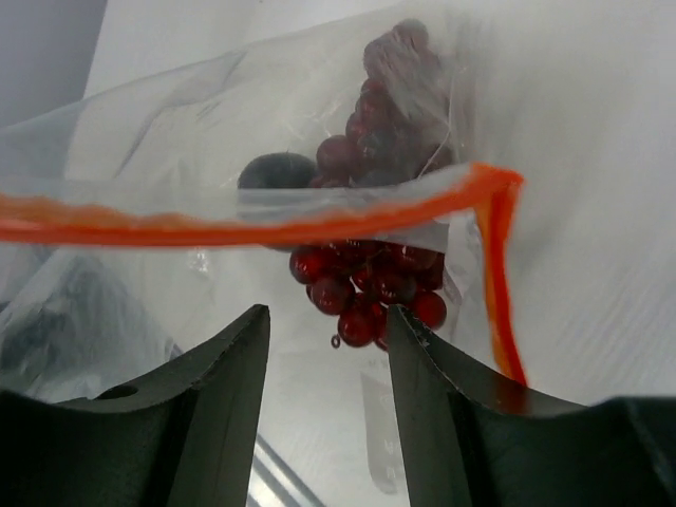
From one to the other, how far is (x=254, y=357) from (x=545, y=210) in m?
0.163

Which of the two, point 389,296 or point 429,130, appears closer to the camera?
point 389,296

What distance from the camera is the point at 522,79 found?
0.214 metres

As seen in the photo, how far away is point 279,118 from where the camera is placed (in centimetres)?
30.5

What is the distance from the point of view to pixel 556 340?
0.200 m

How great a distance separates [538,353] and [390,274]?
8.5cm

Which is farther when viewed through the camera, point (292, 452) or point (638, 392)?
point (292, 452)

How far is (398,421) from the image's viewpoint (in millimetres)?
124

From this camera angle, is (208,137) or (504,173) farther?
(208,137)

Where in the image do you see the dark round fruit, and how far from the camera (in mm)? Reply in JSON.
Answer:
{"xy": [277, 171], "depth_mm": 244}

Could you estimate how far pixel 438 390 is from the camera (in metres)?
0.080

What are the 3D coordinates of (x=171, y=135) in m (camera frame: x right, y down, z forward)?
(-0.149, -0.109, 0.370)

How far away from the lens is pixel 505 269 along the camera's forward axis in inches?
8.45

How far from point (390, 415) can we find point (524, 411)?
0.665ft

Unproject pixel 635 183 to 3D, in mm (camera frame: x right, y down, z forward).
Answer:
(134, -33, 184)

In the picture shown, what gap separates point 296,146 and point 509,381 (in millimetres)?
240

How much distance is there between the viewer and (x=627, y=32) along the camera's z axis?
18.8cm

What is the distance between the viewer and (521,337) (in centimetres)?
20.9
